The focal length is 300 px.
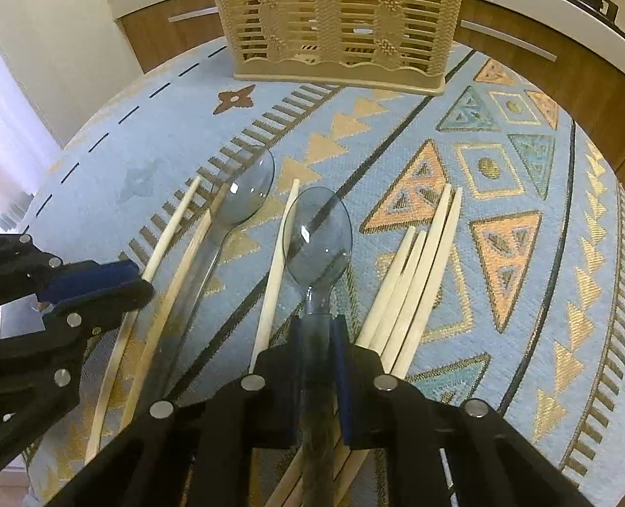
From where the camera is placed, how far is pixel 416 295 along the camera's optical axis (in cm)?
13.1

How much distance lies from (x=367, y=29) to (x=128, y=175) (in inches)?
8.18

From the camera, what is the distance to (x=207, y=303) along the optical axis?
14.1 centimetres

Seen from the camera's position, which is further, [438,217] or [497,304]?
[438,217]

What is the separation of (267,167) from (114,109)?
23.1 centimetres

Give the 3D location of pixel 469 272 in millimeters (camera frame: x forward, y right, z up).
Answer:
(136, 81, -10)

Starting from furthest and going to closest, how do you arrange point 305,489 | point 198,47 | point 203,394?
point 198,47
point 203,394
point 305,489

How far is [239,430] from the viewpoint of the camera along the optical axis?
0.200ft

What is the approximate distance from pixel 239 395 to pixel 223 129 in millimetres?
187

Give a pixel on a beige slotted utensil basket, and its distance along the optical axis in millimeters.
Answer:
(345,16), 156 millimeters

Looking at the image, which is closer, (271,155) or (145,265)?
(145,265)

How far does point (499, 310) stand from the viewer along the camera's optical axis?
12.6 cm

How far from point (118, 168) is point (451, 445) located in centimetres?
26.8

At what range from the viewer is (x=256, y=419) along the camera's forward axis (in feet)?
0.225

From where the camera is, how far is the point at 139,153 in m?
0.200

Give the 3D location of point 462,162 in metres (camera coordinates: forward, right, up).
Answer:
(0.168, 0.098, 0.060)

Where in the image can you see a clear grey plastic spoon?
(317, 231)

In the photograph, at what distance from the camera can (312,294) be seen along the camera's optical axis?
0.449 feet

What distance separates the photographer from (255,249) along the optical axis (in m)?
0.152
